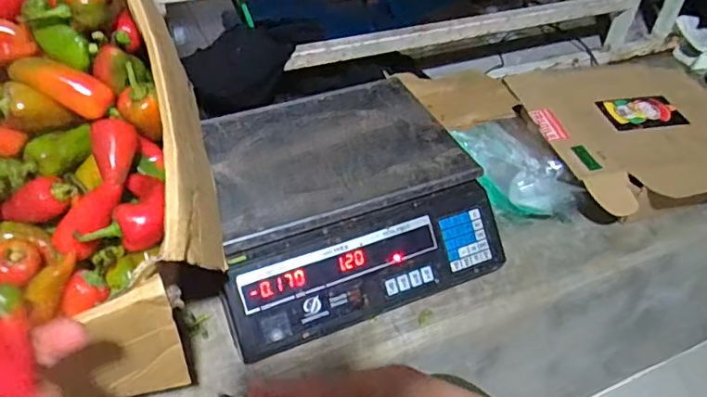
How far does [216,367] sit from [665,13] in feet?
3.62

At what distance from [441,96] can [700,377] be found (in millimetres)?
801

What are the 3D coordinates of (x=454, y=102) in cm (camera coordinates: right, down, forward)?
(16.2, -15.5, 91.5)

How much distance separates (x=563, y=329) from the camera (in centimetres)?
81.0

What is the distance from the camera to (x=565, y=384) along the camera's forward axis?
93.4 centimetres

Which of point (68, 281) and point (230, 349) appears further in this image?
point (230, 349)

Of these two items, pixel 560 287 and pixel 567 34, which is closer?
pixel 560 287

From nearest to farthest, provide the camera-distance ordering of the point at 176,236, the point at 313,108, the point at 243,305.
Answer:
the point at 176,236, the point at 243,305, the point at 313,108

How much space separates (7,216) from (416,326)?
42.6cm

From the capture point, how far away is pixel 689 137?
3.005ft

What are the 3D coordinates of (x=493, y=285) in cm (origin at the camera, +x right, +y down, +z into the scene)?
(17.5, 10.9, 70.9)

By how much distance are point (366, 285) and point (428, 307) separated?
8.6 cm

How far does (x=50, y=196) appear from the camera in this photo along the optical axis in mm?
462

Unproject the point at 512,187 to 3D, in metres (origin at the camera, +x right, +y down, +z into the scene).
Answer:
(0.219, -0.015, 0.780)

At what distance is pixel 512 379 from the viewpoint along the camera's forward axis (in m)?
0.82

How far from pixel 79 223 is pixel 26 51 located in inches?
5.95

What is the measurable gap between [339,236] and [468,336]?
21.0 cm

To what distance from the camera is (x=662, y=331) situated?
1010 mm

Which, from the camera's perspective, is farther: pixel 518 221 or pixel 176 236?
pixel 518 221

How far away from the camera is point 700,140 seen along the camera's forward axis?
923 millimetres

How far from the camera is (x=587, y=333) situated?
0.87 meters

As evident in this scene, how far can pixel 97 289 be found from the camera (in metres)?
0.46

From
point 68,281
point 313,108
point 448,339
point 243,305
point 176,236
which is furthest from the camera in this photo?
point 313,108
